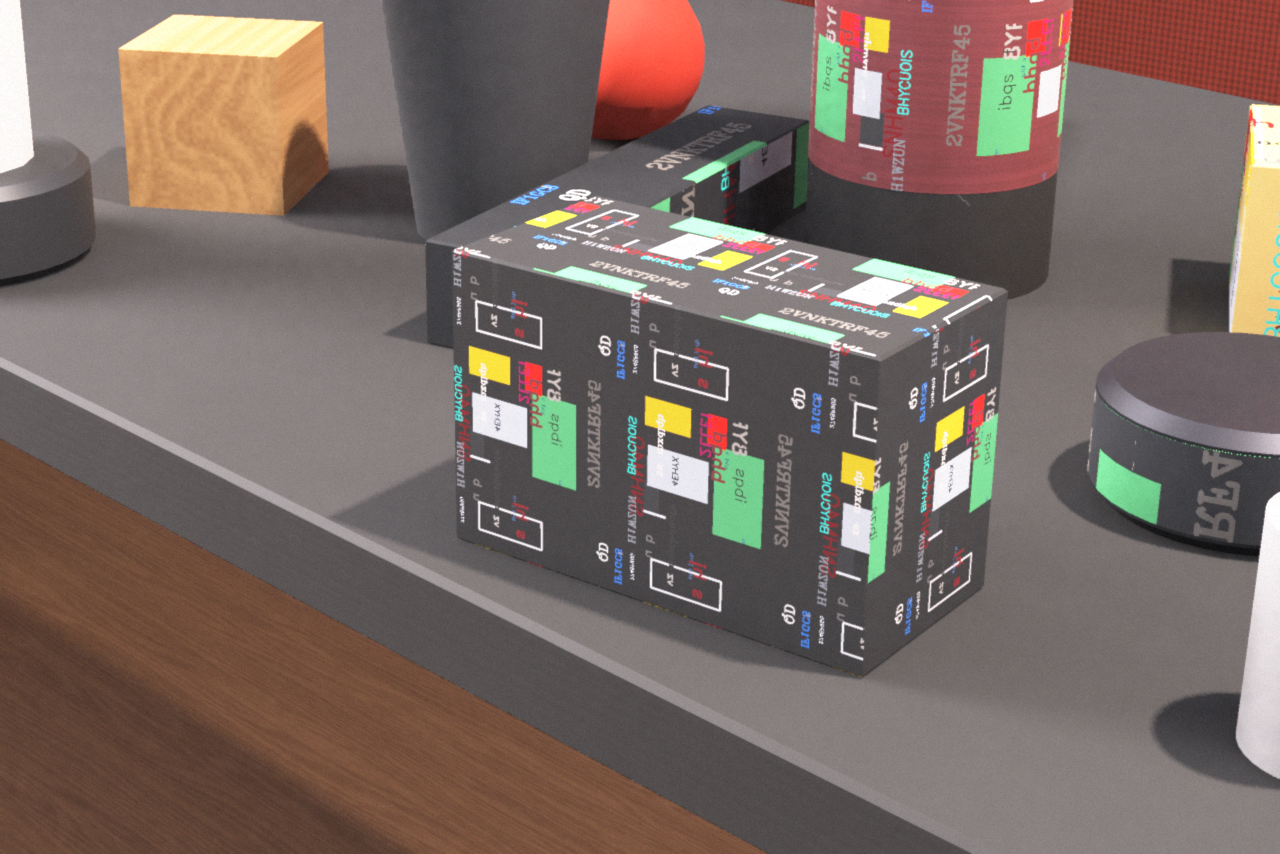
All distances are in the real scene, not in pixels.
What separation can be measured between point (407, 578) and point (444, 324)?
0.522ft

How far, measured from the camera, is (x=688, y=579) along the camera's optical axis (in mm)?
550

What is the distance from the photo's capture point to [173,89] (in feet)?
2.77

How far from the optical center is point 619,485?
1.817 feet

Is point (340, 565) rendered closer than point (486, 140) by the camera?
Yes

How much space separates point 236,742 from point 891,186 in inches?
62.64

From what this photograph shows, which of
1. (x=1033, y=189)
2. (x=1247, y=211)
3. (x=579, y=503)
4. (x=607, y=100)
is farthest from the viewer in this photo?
(x=607, y=100)

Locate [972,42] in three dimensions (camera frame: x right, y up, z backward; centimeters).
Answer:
(10.9, 12.6, -73.7)

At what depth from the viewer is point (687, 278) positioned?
1.786 ft

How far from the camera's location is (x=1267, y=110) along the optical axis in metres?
0.78

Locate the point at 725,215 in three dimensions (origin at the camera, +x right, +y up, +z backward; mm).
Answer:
(31, 76, -809)

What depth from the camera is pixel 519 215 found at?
29.17 inches

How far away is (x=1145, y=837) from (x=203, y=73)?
50.8 centimetres

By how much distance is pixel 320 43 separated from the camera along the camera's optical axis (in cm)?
88.8

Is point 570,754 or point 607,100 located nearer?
point 607,100

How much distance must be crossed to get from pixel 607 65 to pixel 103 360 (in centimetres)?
29.1

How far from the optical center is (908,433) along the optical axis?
1.693ft
